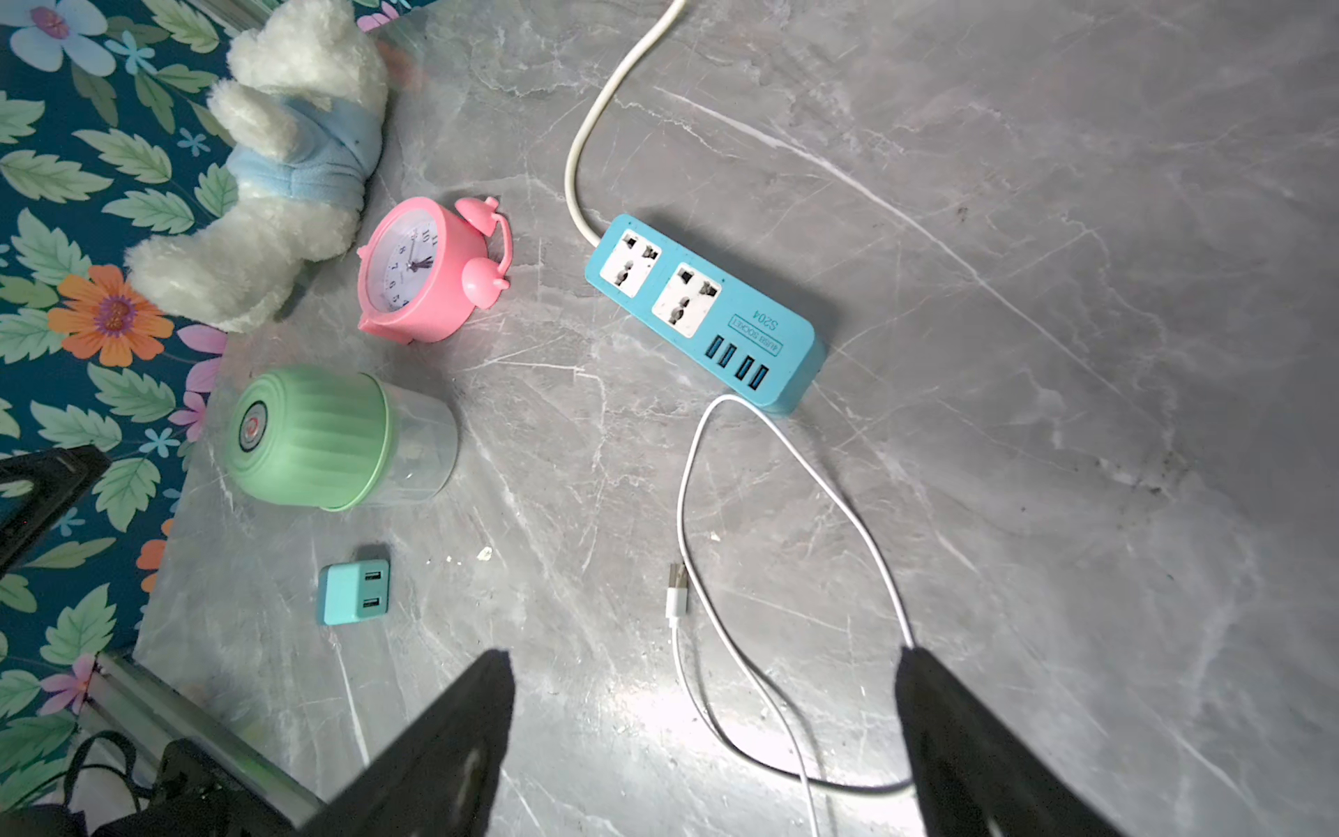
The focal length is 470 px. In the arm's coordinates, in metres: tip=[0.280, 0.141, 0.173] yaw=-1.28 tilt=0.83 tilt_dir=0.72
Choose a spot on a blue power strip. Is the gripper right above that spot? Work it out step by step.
Blue power strip: at (706, 311)
Spot straight below the gripper: (830, 600)
Error right in the picture ≈ -0.051 m
Error up in the picture ≈ 0.144 m
Picture right, in the arm's axes = (cos(yaw), sin(yaw)) = (cos(-1.28), sin(-1.28)) = (0.287, -0.958)
Picture up, in the arm's axes = (-sin(yaw), cos(yaw)) = (0.958, 0.287)
Move = error right × picture right + error up × picture up = -0.051 × (0.287, -0.958) + 0.144 × (0.958, 0.287) = (0.123, 0.090) m
New position = tip + move = (0.280, 0.141) + (0.123, 0.090) = (0.403, 0.231) m
Distance to move = √(0.123² + 0.090²) = 0.152 m
Lined up (within 0.02 m)? 0.152 ≥ 0.02, so no
